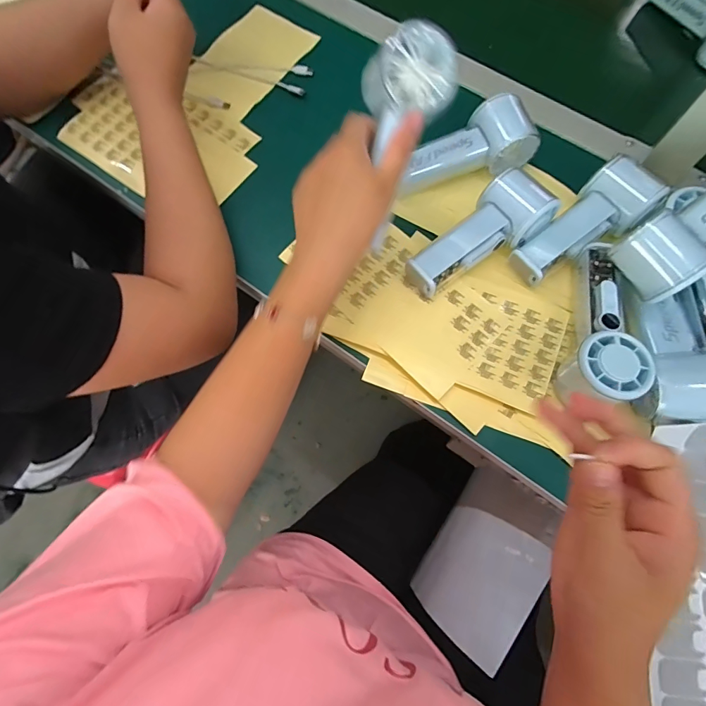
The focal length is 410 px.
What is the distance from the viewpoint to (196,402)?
1.053 ft

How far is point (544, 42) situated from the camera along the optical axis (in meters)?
0.94

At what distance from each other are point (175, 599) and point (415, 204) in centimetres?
40.5

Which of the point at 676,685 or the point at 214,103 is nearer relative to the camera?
the point at 676,685

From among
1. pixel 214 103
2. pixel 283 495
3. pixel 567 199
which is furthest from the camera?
pixel 283 495

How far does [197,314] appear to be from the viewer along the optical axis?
36.8cm

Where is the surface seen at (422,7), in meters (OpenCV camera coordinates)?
(0.201, -1.002, 1.202)

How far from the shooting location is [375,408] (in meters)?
1.12

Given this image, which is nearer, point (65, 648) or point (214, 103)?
point (65, 648)

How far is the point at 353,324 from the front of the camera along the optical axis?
39.6cm

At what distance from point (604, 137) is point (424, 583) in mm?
584

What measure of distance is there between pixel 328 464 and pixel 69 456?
663 millimetres

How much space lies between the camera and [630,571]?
0.21 metres

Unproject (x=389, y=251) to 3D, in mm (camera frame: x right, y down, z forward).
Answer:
(37, -103, 417)

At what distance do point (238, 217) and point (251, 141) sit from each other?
3.95 inches

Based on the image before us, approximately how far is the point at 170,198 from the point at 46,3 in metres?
0.29

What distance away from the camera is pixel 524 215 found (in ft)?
1.25

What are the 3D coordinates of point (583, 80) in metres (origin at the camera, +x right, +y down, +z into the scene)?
(0.511, -0.605, 0.921)

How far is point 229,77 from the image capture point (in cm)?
50.3

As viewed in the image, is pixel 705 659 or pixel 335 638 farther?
pixel 705 659

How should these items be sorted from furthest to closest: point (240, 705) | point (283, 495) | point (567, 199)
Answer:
point (283, 495) → point (567, 199) → point (240, 705)

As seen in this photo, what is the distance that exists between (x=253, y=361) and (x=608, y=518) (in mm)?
241

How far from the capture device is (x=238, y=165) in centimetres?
46.4
